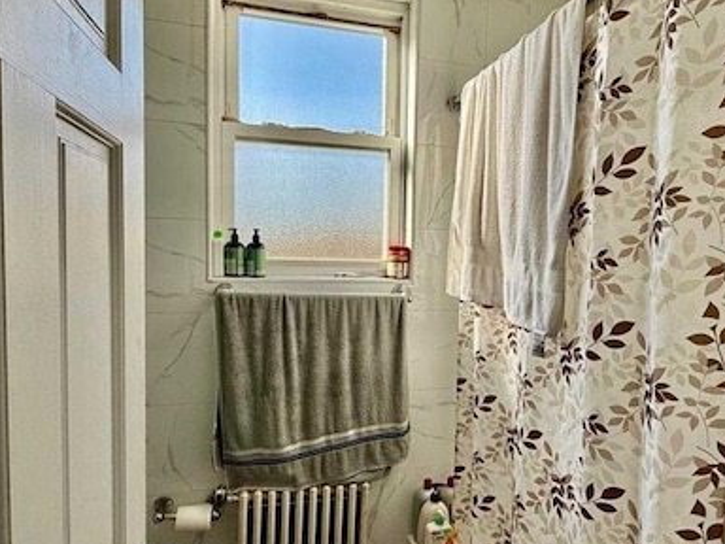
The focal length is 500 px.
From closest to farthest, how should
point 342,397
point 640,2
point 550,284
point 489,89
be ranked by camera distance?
point 640,2
point 550,284
point 489,89
point 342,397

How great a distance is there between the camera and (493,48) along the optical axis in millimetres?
1772

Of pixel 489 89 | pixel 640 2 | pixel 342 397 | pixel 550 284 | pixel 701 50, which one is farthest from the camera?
pixel 342 397

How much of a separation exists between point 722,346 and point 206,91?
1492 mm

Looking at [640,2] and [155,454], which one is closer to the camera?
[640,2]

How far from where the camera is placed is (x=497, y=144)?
1349 millimetres

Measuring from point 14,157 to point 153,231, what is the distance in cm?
114

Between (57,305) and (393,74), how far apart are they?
5.12 feet

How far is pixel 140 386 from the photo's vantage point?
2.82 ft

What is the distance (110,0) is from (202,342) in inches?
42.3

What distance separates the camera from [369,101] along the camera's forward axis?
185 centimetres

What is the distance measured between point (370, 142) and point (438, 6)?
504 mm

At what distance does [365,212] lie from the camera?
6.04 feet

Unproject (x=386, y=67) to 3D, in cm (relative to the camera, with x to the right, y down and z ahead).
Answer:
(10, -74, 185)

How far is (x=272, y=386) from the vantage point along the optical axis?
162 cm

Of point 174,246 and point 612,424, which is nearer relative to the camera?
point 612,424

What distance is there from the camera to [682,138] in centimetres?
77

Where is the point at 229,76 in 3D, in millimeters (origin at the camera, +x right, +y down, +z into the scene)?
(-428, -642, 1728)

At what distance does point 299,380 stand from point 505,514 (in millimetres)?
740

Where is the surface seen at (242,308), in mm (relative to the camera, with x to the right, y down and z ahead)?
(-364, 117, 1607)

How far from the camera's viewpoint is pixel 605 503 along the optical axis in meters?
0.93

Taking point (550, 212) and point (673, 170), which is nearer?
point (673, 170)

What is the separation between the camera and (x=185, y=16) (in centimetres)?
157
